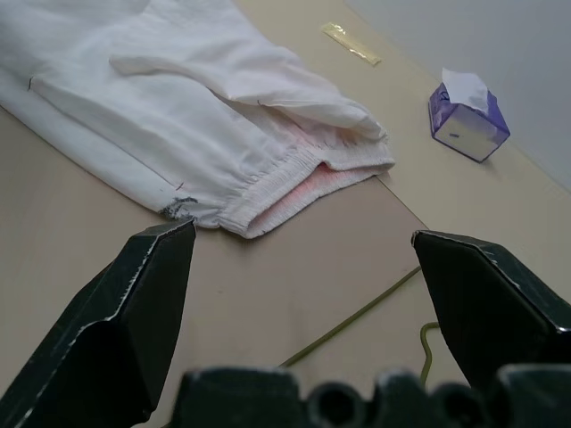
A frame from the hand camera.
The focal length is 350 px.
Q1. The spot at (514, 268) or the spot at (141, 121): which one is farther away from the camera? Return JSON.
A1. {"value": "spot at (141, 121)"}

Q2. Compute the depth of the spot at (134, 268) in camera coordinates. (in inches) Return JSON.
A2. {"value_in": 2.6}

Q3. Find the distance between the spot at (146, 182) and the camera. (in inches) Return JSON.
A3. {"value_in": 10.4}

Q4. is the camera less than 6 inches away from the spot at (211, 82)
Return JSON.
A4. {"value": false}

